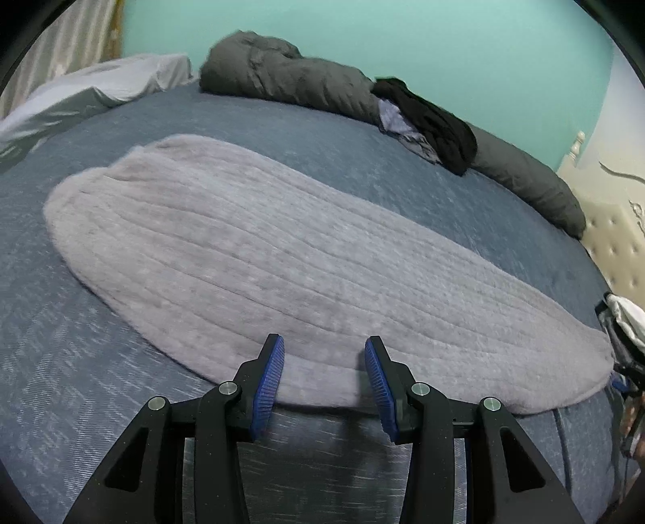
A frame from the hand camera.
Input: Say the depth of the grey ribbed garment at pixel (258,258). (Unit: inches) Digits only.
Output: 5.8
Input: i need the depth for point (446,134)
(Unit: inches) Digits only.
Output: 23.7
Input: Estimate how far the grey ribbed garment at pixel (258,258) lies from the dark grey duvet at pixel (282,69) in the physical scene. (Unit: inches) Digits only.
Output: 28.5
